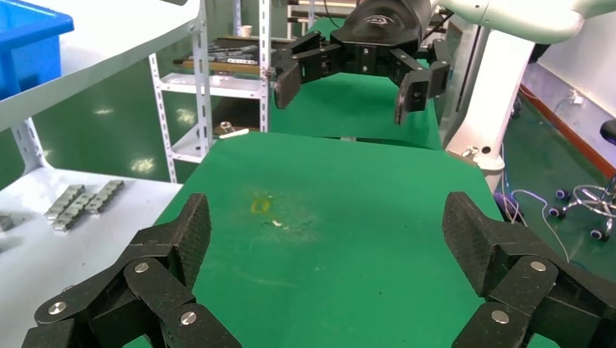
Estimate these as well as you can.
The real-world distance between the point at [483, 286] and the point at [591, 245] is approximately 198.8 cm.
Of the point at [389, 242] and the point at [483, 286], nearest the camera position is the point at [483, 286].
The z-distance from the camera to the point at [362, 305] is 45.1 cm.
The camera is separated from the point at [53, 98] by 33.9 cm.
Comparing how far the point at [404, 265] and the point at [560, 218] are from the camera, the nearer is the point at [404, 265].
